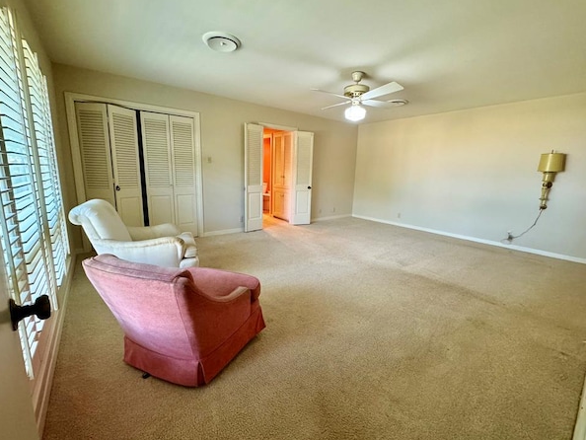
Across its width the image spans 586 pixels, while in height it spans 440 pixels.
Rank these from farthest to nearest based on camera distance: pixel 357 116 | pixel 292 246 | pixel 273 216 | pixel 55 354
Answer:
pixel 273 216 → pixel 292 246 → pixel 357 116 → pixel 55 354

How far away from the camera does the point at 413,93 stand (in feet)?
12.9

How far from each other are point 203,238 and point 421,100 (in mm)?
4448

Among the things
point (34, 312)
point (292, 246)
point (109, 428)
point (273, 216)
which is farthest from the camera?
point (273, 216)

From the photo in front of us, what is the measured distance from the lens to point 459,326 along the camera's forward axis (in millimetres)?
2249

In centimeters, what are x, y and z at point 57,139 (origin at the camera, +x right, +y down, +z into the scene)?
(-279, -96, 307)

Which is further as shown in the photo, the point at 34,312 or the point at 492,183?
the point at 492,183

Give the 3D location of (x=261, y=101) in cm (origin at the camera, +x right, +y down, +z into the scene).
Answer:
(-57, -218, 471)

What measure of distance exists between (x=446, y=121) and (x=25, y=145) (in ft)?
19.8

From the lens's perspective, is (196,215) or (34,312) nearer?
(34,312)

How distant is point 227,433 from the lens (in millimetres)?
1315

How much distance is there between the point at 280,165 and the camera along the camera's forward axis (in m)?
6.20

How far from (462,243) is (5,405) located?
18.4 ft

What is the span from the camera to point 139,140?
12.8ft

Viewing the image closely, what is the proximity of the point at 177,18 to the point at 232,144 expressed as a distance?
2.60 meters

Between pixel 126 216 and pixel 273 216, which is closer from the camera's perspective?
pixel 126 216

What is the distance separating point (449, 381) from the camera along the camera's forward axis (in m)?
1.67

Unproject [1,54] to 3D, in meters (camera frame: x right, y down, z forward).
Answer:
(-1.42, -0.81, 1.26)

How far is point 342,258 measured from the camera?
378 centimetres

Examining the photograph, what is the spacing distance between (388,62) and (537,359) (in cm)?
304

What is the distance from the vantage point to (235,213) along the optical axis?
5078mm

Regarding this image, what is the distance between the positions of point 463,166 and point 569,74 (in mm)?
2024

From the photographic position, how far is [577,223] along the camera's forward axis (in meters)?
3.88
